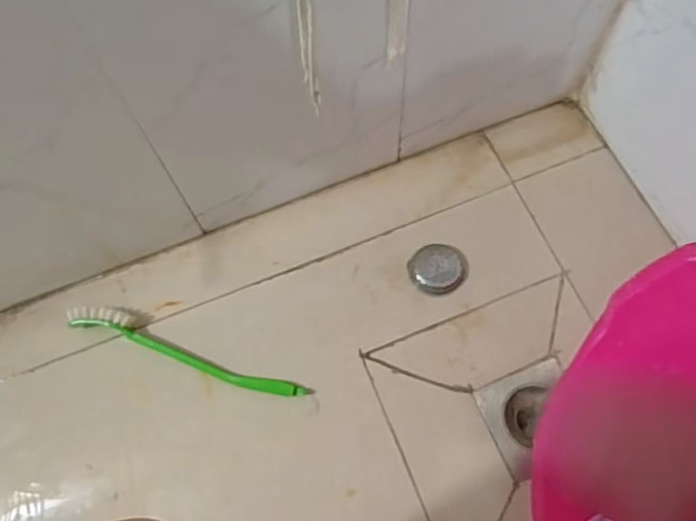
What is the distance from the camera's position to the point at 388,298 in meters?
0.851

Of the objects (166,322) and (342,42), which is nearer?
(342,42)

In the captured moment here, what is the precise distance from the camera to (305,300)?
84.5 cm

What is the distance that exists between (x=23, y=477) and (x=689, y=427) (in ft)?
2.737

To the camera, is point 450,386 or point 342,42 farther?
point 450,386

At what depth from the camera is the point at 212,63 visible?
61.1 centimetres

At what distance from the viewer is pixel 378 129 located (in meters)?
0.820

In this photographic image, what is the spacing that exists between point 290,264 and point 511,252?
0.316 metres

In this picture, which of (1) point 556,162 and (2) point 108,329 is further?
(1) point 556,162

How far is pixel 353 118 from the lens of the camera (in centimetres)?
76.6

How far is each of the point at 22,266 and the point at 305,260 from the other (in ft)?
1.221

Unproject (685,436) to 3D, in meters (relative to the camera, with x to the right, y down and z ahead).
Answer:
(0.413, 0.215, 0.750)

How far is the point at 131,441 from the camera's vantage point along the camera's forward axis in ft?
2.555

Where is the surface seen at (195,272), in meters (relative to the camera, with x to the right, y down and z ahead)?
(-0.217, 0.017, 0.865)

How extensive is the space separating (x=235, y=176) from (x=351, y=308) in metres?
0.238

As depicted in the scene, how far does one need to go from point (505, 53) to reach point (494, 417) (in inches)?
18.24

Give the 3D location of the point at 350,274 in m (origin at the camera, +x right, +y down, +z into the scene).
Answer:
(0.003, 0.020, 0.865)

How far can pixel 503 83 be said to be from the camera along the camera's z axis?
2.786 ft

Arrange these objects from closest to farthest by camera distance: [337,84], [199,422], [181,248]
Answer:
[337,84] < [199,422] < [181,248]

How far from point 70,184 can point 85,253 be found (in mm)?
154

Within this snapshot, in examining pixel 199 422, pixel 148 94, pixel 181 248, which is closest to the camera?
pixel 148 94

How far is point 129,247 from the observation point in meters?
0.812

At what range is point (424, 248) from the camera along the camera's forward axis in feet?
2.828
